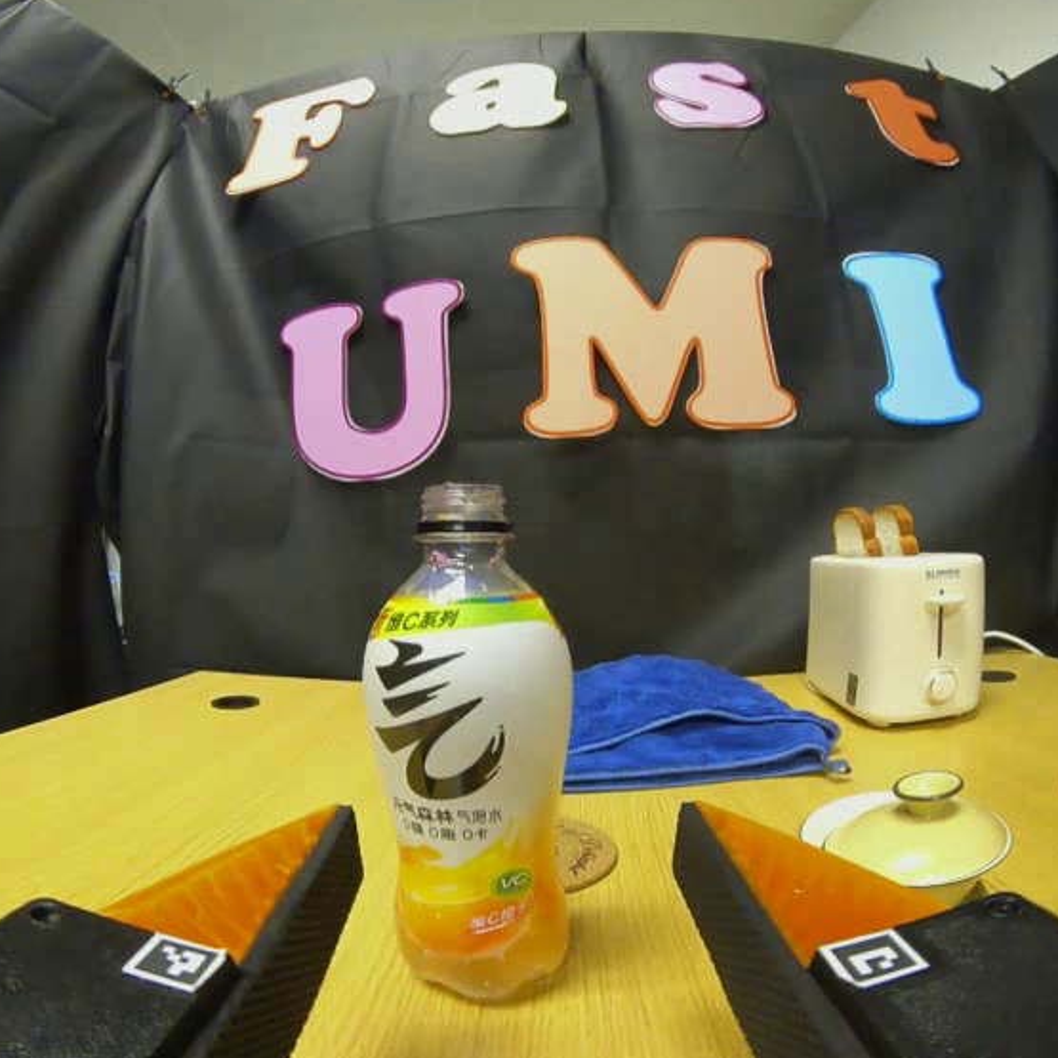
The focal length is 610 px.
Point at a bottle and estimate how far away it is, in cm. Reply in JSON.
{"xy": [464, 677], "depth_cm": 14.5}
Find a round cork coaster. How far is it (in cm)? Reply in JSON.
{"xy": [582, 845], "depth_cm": 28.3}
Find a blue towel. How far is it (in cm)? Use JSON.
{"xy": [675, 725], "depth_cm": 40.1}
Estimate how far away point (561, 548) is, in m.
0.710
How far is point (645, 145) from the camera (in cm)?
70.2
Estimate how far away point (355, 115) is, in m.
0.831
